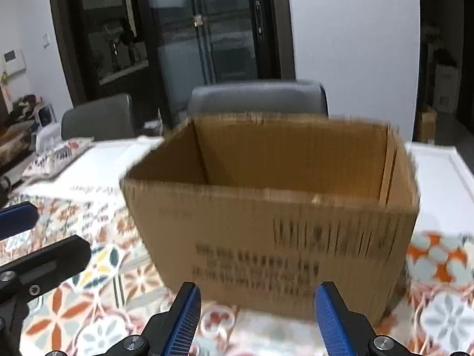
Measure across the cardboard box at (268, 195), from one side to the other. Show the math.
Physical size: about 20.2 cm
Edge pixels: (257, 310), (277, 116)
Size in the image = sqrt((277 - 257)^2 + (310 - 116)^2) = 195 px
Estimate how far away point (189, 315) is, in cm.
10.5
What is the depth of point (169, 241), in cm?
24.1
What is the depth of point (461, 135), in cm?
225.7
